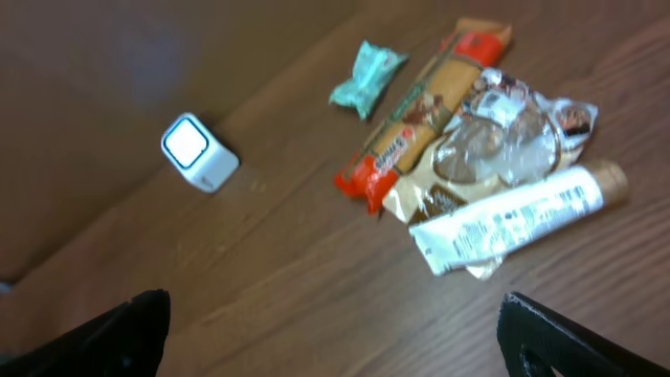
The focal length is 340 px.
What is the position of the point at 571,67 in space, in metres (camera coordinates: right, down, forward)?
(0.304, -0.152, 0.427)

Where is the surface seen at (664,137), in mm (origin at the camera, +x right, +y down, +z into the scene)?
(351, -52, 355)

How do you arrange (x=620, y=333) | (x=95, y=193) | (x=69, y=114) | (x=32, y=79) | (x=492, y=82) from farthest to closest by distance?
(x=95, y=193)
(x=69, y=114)
(x=32, y=79)
(x=492, y=82)
(x=620, y=333)

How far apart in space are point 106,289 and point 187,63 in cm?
49.2

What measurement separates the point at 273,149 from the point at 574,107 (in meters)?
0.451

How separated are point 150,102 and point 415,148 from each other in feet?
1.677

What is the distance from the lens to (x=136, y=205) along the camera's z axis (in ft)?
2.486

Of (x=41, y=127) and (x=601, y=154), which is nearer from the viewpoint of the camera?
(x=601, y=154)

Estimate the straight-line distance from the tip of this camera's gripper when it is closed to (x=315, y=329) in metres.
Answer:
0.398

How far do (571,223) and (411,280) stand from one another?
0.187m

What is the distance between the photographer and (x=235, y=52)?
2.082ft

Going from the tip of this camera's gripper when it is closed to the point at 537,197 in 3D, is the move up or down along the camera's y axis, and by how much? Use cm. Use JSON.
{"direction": "up", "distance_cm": 2.4}

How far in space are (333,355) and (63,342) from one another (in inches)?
16.51

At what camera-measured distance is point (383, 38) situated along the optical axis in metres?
0.595

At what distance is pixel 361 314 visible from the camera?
1.435 feet

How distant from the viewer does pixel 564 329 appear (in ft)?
0.226

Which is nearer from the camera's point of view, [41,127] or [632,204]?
[632,204]

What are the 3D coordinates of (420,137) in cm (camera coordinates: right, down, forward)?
(11.8, -6.6, 45.5)

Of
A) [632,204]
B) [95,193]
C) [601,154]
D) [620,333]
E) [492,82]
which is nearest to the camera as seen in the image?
[620,333]

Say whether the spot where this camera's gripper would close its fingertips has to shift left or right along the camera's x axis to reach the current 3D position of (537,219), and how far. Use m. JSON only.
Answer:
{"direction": "right", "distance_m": 0.215}

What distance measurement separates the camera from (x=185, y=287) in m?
0.597

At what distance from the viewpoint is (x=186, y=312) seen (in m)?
0.575

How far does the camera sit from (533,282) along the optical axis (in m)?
0.363

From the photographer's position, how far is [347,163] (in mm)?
533

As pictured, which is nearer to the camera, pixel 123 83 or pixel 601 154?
pixel 601 154

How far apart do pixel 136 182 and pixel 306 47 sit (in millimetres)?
497

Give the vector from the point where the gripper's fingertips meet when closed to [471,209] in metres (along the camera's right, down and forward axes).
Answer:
(0.155, -0.009, 0.280)
